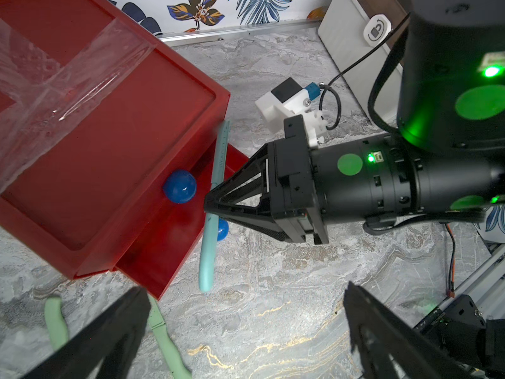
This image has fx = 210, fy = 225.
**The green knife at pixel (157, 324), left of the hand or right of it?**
left

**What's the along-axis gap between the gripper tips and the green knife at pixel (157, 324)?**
131 mm

